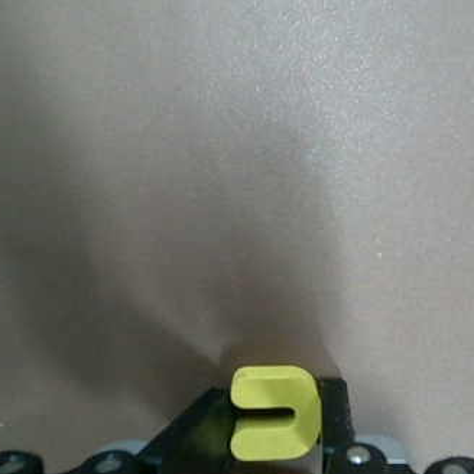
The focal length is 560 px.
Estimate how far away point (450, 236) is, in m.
0.156
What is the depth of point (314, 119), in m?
0.149
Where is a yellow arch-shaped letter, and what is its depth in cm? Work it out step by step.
Location: (305, 412)
Opposite edges: (276, 366), (276, 460)
Size in the image = 460 - 366 = 94 px
Actual size: about 2.4 cm
Distance from the camera = focal length * actual size / size in the image = 560 * 2.4 / 94 = 14.3 cm
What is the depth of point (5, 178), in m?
0.142
